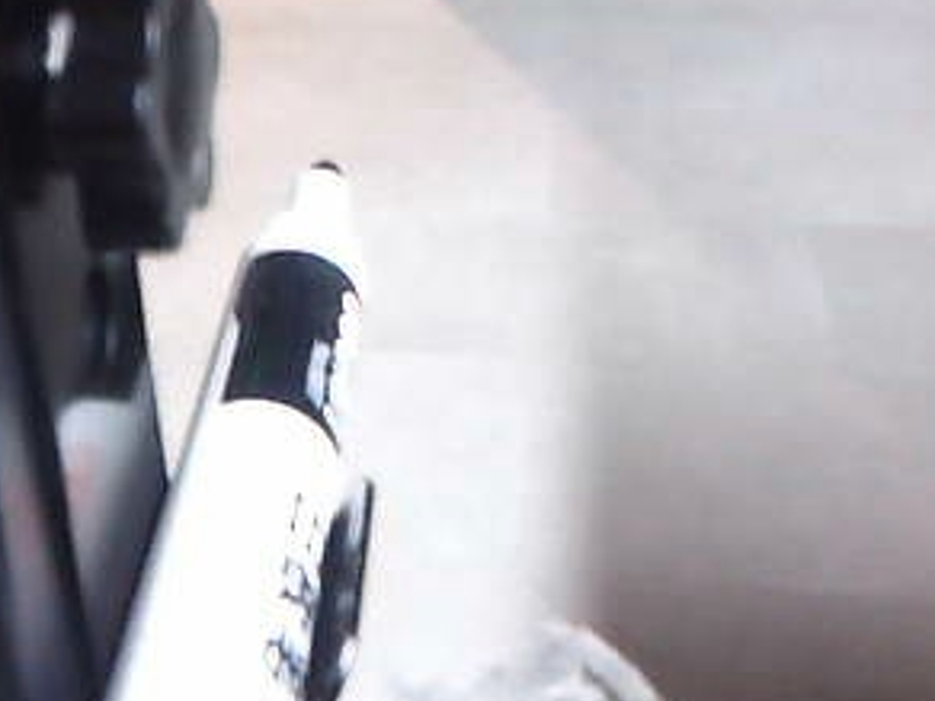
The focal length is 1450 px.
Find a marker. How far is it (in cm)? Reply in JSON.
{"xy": [235, 654], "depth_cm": 10.6}
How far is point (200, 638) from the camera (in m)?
0.107
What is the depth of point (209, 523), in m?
0.117
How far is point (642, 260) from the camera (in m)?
1.652
